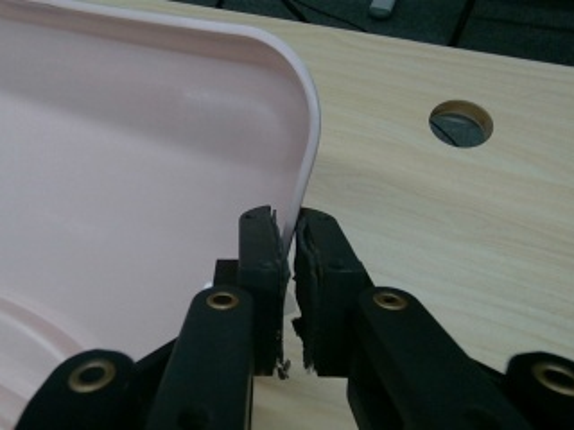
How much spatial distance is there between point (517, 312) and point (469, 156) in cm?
12.4

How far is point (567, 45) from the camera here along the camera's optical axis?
119.1cm

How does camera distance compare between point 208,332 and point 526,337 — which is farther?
point 526,337

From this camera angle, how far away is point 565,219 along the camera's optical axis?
299mm

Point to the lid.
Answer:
(51, 162)

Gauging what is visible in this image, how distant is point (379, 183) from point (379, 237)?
0.046 meters

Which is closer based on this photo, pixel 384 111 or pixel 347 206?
pixel 347 206

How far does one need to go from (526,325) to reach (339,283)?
0.247 m

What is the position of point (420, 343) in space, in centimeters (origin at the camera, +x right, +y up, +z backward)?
(2.0, -2.0, -6.2)

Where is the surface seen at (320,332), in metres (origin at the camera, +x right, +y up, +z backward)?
(0.006, -0.023, -0.079)

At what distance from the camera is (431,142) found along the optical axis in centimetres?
33.2

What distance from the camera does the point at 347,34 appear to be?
39.1 centimetres

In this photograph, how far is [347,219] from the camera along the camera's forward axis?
0.307m

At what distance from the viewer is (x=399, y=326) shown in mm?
65

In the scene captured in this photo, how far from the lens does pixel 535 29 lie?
4.008ft

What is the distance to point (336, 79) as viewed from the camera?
0.367 m

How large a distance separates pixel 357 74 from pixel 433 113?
0.077 m

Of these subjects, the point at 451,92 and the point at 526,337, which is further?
the point at 451,92
